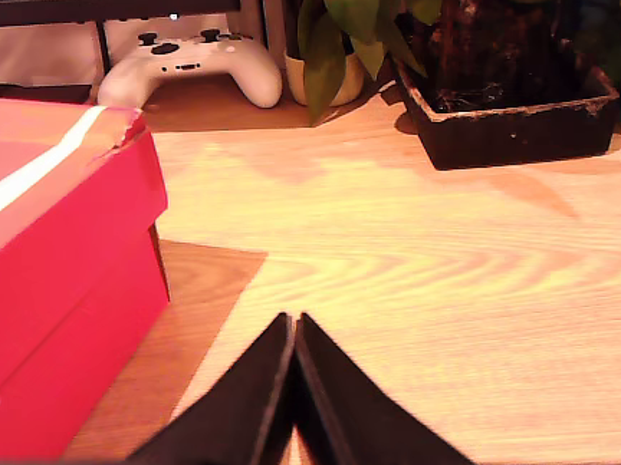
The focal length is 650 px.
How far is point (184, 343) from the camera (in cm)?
32.5
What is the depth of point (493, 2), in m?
0.450
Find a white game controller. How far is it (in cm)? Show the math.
Pixel: (214, 53)
Edges: (112, 68), (276, 68)
Apparent size = 276 - 112 = 164 px
Physical size ≈ 14.1 cm
Depth = focal length × physical size / apparent size = 650 × 14.1 / 164 = 55.9 cm
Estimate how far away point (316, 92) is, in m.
0.511
